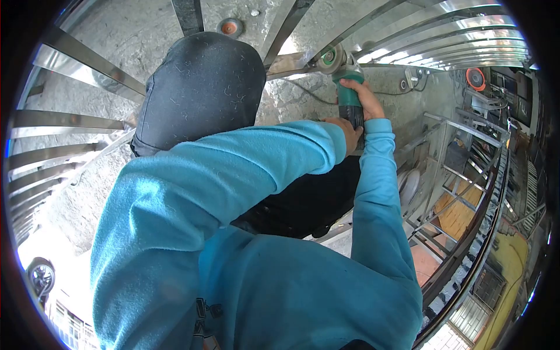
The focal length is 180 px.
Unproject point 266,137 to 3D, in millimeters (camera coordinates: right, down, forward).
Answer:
(-17, -39, 176)

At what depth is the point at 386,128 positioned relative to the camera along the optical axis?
360 mm

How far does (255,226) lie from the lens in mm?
391

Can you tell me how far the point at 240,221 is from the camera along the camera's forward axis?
0.37m

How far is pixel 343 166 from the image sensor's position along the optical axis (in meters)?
0.48

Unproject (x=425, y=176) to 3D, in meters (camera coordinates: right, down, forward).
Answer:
(1.378, 0.003, 1.348)

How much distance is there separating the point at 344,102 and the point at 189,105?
0.36 meters

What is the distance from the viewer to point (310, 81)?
0.60 metres

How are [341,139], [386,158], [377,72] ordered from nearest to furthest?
[341,139] → [386,158] → [377,72]

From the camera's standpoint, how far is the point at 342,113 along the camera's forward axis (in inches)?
15.48

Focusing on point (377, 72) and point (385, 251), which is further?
point (377, 72)

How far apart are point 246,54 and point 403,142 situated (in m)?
1.14

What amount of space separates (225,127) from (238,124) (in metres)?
0.01

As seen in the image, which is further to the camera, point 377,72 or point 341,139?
point 377,72

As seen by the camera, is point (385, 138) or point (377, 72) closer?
point (385, 138)

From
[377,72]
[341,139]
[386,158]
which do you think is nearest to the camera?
[341,139]

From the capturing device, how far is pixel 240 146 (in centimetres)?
15.7

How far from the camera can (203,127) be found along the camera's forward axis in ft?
0.50

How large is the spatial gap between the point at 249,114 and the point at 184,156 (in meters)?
0.08

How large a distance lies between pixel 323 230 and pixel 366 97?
0.37m

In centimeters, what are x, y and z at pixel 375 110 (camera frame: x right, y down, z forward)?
(21.3, -15.3, 35.6)

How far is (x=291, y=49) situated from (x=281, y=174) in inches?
22.16

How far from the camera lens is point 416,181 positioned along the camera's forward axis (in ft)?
3.54
